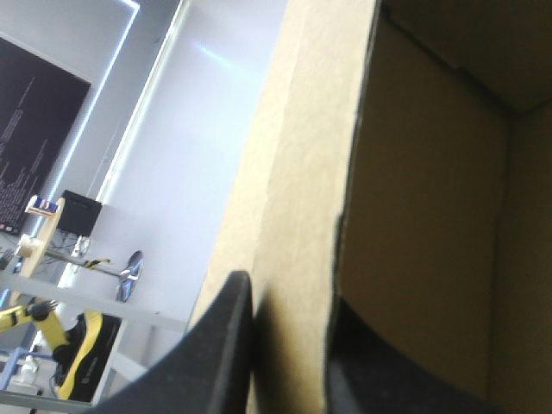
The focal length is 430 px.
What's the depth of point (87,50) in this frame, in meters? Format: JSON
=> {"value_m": 4.195}
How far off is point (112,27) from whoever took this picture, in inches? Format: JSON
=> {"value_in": 170.4}
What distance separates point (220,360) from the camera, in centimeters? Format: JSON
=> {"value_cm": 7.3}
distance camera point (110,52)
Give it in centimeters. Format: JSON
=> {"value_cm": 429.8}
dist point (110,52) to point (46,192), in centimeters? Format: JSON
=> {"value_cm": 152.0}
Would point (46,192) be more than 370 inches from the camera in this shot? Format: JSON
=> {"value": false}
